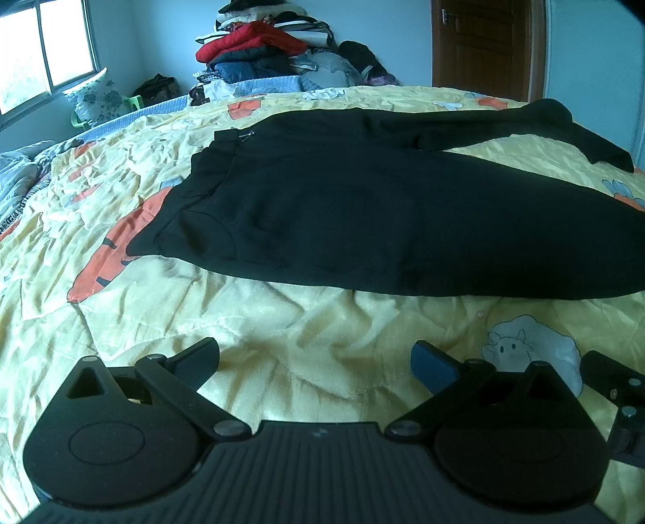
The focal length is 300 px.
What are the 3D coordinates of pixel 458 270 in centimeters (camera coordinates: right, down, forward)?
(9.4, -0.4, 19.1)

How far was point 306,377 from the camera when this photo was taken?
154 mm

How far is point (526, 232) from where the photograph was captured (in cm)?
20.7

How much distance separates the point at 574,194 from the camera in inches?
9.45

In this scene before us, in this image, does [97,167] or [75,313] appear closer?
[75,313]

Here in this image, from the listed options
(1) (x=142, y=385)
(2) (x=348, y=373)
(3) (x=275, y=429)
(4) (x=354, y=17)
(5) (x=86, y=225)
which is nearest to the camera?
(3) (x=275, y=429)

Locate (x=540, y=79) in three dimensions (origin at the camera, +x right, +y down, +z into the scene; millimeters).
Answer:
(1153, -1031, 1006)

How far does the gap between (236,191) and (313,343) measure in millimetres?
202

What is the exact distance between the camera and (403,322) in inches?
6.81

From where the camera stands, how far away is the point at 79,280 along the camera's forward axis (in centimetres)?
23.0

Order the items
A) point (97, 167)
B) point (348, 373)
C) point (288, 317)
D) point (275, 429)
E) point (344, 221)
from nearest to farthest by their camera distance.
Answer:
point (275, 429) → point (348, 373) → point (288, 317) → point (344, 221) → point (97, 167)

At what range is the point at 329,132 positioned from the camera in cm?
39.0

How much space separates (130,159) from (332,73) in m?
1.77

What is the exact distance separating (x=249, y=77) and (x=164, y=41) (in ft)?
4.91

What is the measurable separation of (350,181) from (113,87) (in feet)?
8.43

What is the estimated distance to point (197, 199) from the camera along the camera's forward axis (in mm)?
302

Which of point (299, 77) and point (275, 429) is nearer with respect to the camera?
point (275, 429)

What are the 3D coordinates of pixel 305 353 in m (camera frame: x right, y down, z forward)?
(-0.008, 0.042, 0.163)

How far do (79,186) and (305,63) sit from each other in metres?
1.86

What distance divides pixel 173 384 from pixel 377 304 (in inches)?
5.25

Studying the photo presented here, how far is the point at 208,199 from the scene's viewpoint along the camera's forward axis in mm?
300

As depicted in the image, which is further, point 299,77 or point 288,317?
point 299,77

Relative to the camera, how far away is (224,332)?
177mm
